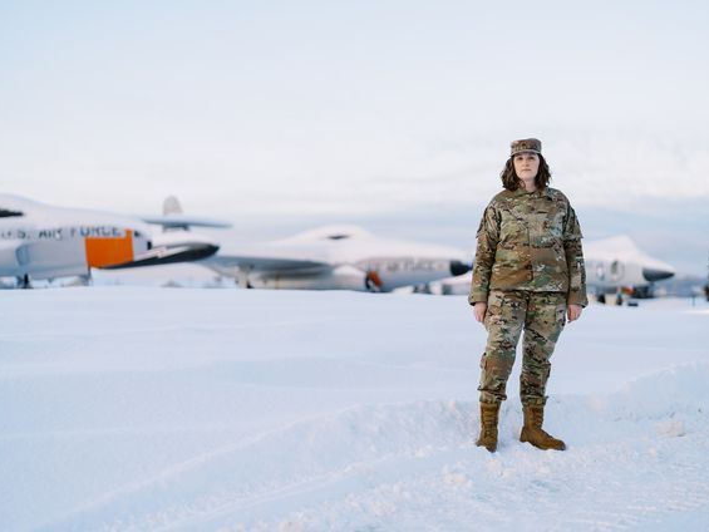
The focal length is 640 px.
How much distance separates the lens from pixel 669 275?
2856 centimetres

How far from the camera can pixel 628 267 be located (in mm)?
27864

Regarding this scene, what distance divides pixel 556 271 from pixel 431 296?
8.91 m

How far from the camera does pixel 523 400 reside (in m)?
4.12

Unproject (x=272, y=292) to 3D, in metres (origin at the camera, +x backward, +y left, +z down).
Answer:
(-10.95, 1.41, 0.47)

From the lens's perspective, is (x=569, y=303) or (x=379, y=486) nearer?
(x=379, y=486)

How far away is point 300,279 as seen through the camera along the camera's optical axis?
2993 cm

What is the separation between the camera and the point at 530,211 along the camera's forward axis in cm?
394

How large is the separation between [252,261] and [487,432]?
24.9 metres

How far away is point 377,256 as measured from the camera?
90.0 ft

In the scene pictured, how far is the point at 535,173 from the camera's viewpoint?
155 inches

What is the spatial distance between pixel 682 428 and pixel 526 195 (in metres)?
1.93

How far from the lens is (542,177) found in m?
4.02

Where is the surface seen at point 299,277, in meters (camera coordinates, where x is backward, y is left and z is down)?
(-29.96, 2.60, 0.56)

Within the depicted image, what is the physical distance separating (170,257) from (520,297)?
1861 cm

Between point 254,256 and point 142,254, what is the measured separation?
753 centimetres

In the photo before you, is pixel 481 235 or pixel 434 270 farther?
pixel 434 270

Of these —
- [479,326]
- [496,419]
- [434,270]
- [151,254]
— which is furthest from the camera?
[434,270]

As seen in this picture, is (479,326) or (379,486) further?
(479,326)

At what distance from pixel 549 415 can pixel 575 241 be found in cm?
133

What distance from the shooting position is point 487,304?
3.99 metres

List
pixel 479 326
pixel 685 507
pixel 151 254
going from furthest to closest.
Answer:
pixel 151 254
pixel 479 326
pixel 685 507

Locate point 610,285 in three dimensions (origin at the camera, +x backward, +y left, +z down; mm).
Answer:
(-28143, -11325, 860)
